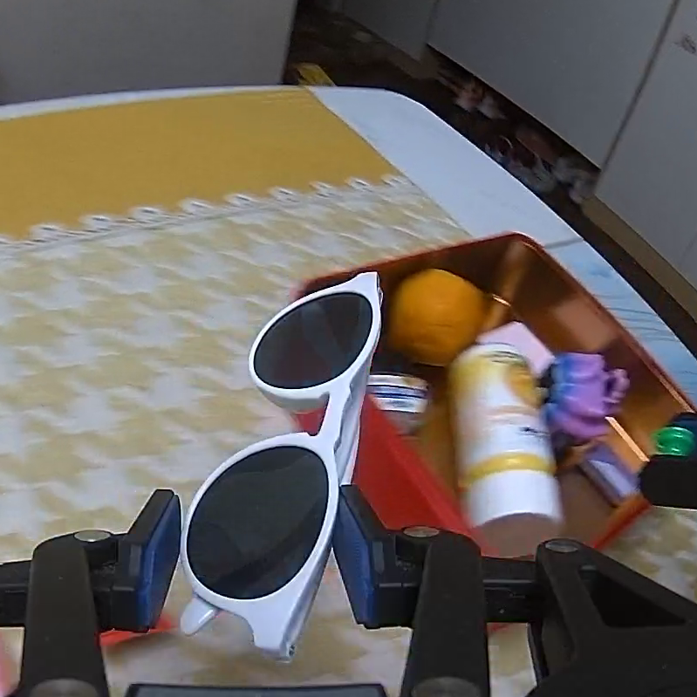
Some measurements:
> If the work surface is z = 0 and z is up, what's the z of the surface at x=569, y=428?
about 39 mm
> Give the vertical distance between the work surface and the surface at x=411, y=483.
about 58 mm
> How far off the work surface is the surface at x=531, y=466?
about 56 mm
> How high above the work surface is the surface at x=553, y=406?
about 41 mm
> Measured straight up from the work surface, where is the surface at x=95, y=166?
about 0 mm
